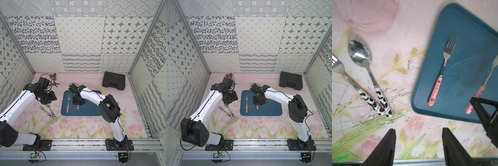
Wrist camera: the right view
left or right from the fingertips to the pink strawberry-handled fork at (x=442, y=76): right
forward reach from the gripper tips to the cow-patterned fork at (x=335, y=64): 4.7 inches
EE vertical move in image to aim at the cow-patterned fork at (x=335, y=64): up
the cow-patterned fork at (x=335, y=64) sideways distance from gripper: left: 6.6 inches
the pink strawberry-handled fork at (x=442, y=76) depth along approach from the gripper tips: 6.5 inches
